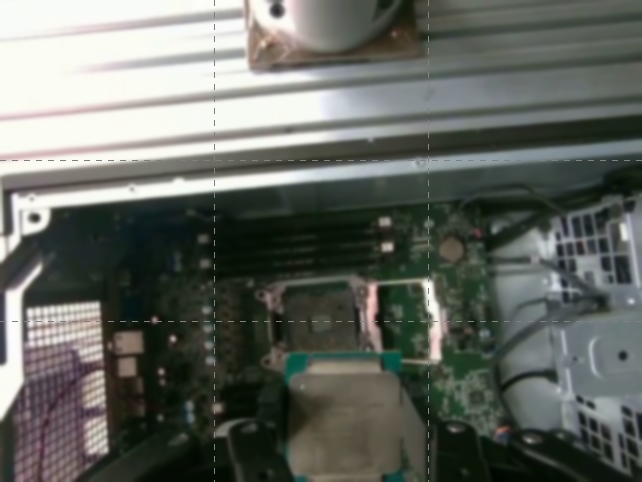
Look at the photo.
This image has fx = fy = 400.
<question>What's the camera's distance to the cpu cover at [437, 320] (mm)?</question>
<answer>Roughly 329 mm from the viewpoint.</answer>
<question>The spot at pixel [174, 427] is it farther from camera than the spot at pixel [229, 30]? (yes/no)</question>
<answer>No</answer>
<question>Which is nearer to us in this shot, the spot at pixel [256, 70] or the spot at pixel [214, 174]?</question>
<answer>The spot at pixel [214, 174], it seems.</answer>
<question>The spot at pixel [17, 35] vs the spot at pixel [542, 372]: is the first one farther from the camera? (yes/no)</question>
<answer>Yes</answer>
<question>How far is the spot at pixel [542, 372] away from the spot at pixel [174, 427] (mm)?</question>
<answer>My estimate is 310 mm.</answer>
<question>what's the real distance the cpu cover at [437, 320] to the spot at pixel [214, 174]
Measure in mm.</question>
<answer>Roughly 224 mm in a straight line.</answer>
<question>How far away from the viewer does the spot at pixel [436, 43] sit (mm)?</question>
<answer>The spot at pixel [436, 43] sits about 371 mm away.</answer>
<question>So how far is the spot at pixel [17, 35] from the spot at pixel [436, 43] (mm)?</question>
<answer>Roughly 404 mm.</answer>
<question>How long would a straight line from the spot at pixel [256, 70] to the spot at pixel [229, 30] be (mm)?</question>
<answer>Straight line: 52 mm.</answer>
